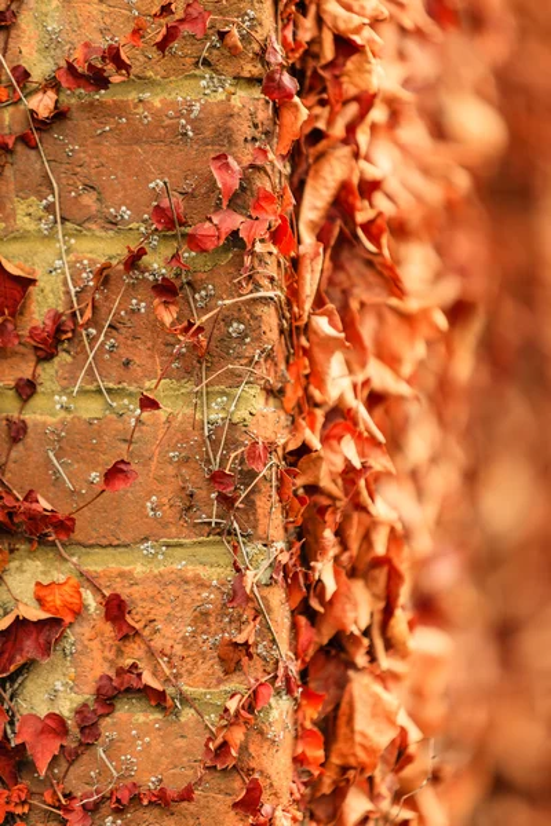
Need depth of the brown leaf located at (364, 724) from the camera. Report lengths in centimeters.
About 69.4 cm.
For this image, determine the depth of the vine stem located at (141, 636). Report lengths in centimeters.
About 63.6 cm.
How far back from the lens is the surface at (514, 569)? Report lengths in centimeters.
About 74.2 cm.
